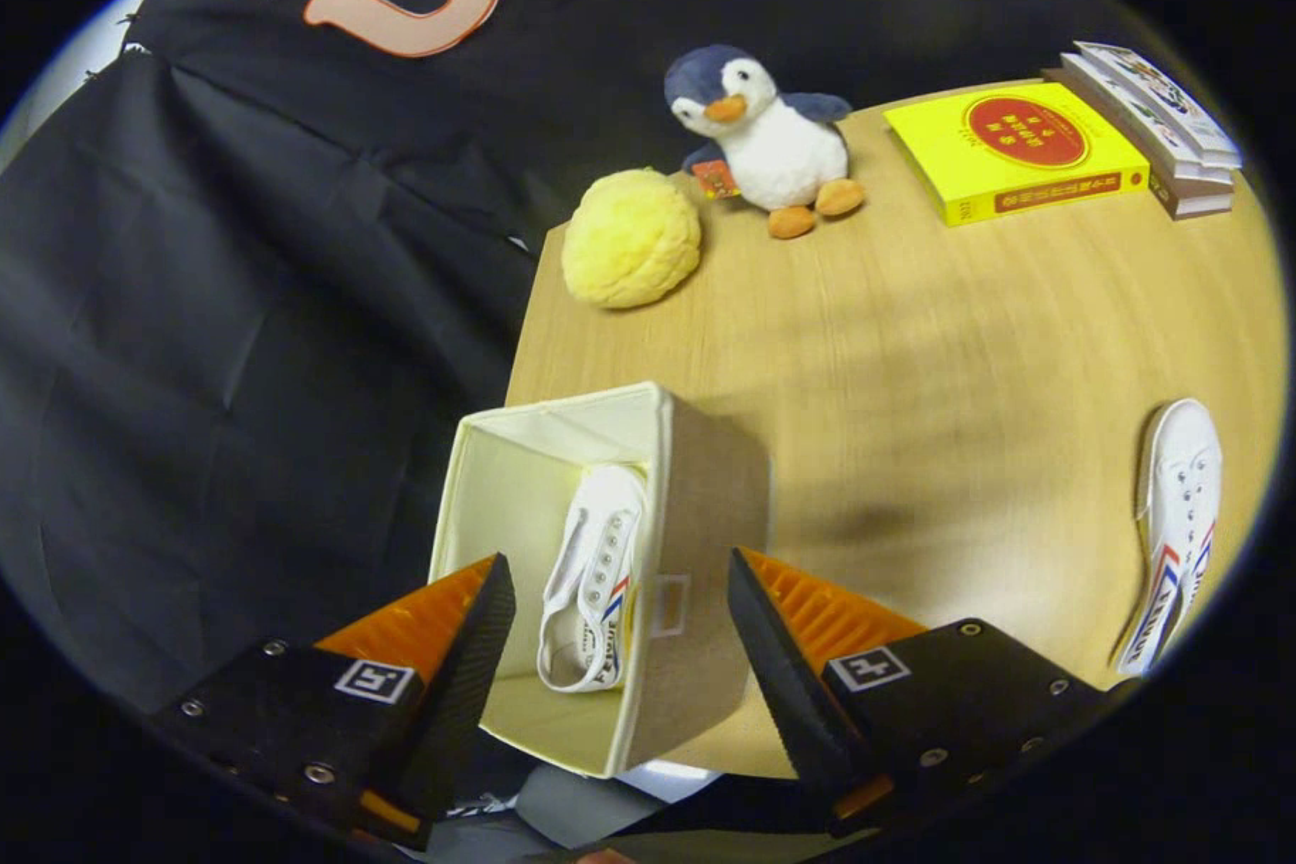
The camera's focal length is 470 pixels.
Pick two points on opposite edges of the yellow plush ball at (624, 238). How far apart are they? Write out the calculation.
Actual span ≈ 14.4 cm
Edges: (565, 238), (700, 238)
Span in pixels = 700 − 565 = 135 px
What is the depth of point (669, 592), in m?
0.207
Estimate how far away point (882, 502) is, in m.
0.289
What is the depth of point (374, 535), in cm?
77.9
